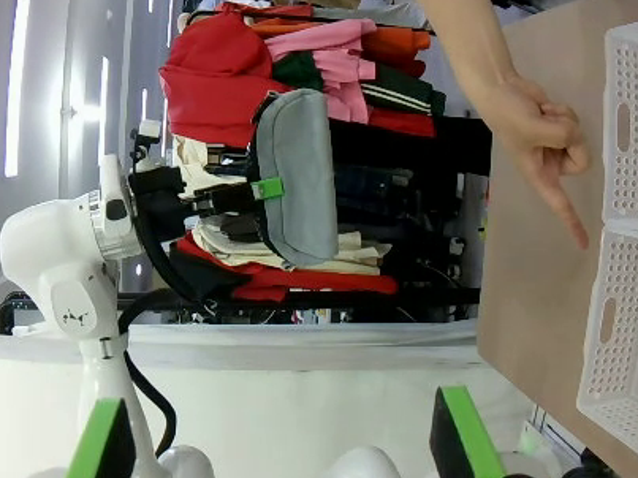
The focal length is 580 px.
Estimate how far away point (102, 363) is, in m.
0.674
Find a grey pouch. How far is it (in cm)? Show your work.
Pixel: (292, 143)
Edges: (286, 94), (305, 266)
Apparent size = √((305 - 286)² + (266 - 94)²) = 173 px
Physical size ≈ 21.1 cm
Distance = focal length · physical size / apparent size = 580 · 21.1 / 173 = 70.7 cm
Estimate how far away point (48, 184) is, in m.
3.574
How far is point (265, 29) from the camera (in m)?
1.844
